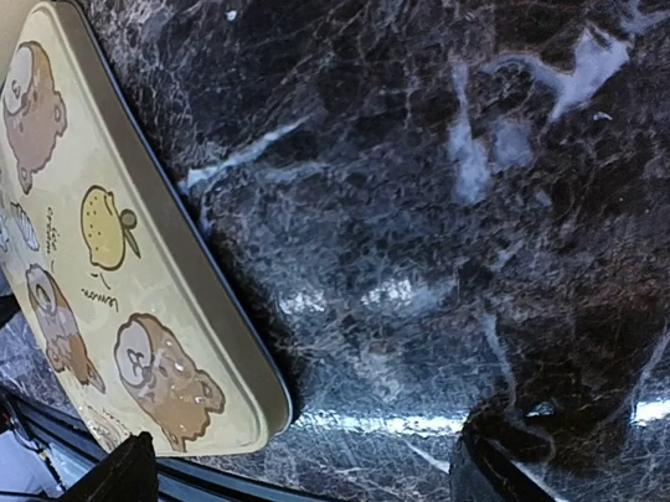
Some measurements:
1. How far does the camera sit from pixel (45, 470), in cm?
46.0 cm
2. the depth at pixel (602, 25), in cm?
5.7 cm
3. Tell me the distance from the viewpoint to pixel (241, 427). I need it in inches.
4.7 in
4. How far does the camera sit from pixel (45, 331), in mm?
199 mm
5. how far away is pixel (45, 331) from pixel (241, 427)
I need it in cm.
15.6 cm
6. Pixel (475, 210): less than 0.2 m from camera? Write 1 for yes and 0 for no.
1
